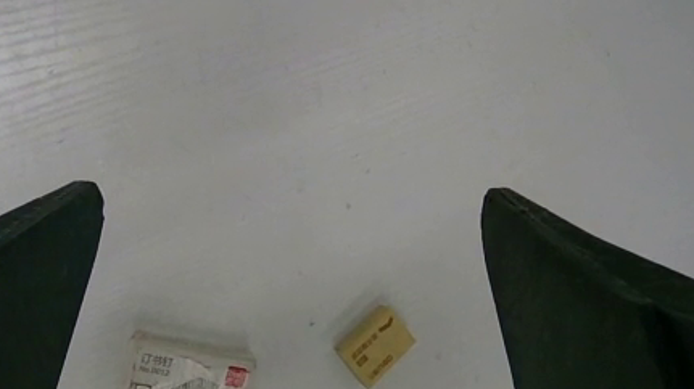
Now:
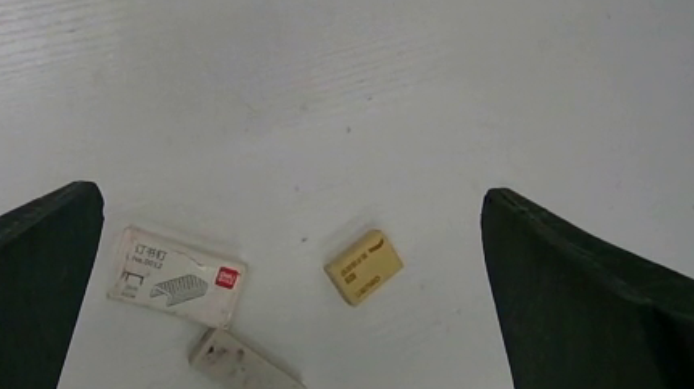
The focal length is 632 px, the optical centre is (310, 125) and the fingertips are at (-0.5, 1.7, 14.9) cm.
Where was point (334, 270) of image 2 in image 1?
[344, 354]
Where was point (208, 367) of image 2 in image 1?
out of view
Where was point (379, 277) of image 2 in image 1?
[391, 356]
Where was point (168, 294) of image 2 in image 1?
out of view
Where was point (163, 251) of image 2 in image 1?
[169, 358]
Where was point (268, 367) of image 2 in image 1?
out of view
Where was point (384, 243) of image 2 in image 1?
[393, 321]
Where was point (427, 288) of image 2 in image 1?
[442, 359]
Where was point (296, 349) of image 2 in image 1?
out of view
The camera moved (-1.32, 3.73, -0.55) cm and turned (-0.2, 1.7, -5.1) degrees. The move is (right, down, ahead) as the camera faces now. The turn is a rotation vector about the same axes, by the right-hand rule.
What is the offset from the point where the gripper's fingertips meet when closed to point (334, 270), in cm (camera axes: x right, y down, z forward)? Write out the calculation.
Same point in image 1: (344, 354)
Lens distortion: small
Without the rotation = (344, 354) rotated by (0.2, -1.7, 5.1) degrees = (305, 353)
Parallax in y = 353 - 270 = 83 px
Pixels from centre = 353 - 125 = 228 px
Depth = (focal length * move down - pixels from centre * move ahead) / parallax = (632 * 3.73 - 228 * (-0.55)) / 83 = (2357.36 - (-125.4)) / 83 = 2482.76 / 83 = 29.9 cm
Right of the camera = (x - centre x) * depth / focal length = (334 - 310) * 29.9 / 632 = 1.1 cm
Down from the camera = (y - centre y) * depth / focal length = (270 - 125) * 29.9 / 632 = 6.9 cm
Offset = (right, down, depth) - fingertips = (1.1, 6.9, 29.9) - (-0.5, 1.7, 14.9) = (1.6, 5.2, 15.0) cm
Between the fingers? no
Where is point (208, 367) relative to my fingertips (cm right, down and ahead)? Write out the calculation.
Same point in image 1: out of view, so can't triangulate
Depth by eye ≈ 27.3 cm
Right of the camera = (x - centre x) * depth / focal length = (208 - 310) * 27.3 / 632 = -4.4 cm
Down from the camera = (y - centre y) * depth / focal length = (367 - 125) * 27.3 / 632 = 10.5 cm
Offset = (right, down, depth) - fingertips = (-4.4, 10.5, 27.3) - (-0.5, 1.7, 14.9) = (-3.9, 8.8, 12.4) cm
Between the fingers? no
